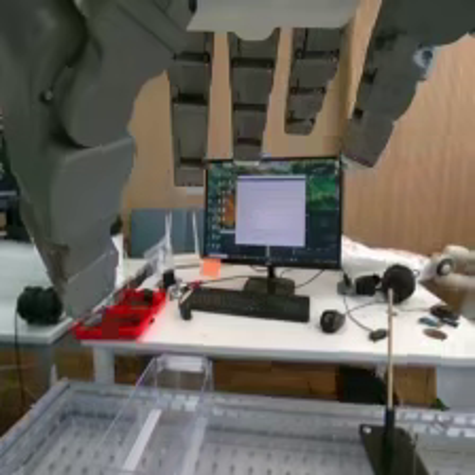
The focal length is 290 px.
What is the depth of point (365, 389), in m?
1.089
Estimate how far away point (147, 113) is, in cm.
283.7
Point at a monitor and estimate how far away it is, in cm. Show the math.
Position in the image: (272, 213)
Opposite edges: (206, 213), (340, 213)
Apparent size = 340 - 206 = 134 px
Real size ≈ 52.1 cm
Distance from the camera = focal length × real size / apparent size = 290 × 52.1 / 134 = 112.8 cm
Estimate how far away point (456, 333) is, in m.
0.849
